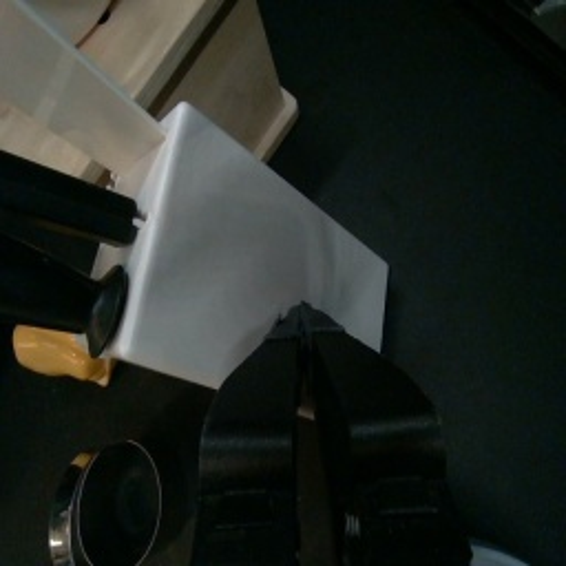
i need the depth for the spot at (38, 416)
I need it in cm. Answer: Around 23.6cm
Find the distance between the spot at (396, 191) and the camera. I need it in cm. Answer: Around 20.9cm
Tell me if the pale wooden knife block at (211, 67) is beyond 40cm from the camera. Yes or no? Answer: No
